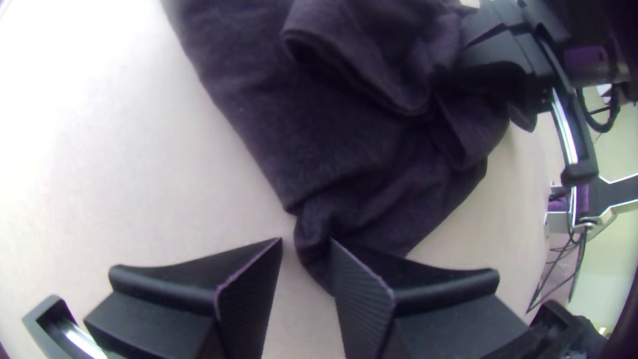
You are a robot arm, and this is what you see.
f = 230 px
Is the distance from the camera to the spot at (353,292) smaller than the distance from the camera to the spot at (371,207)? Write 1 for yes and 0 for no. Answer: 1
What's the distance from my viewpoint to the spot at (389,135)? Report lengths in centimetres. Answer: It's about 11.2 centimeters away.
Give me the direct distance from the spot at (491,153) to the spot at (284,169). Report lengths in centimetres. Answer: About 18.7 centimeters, straight-line.
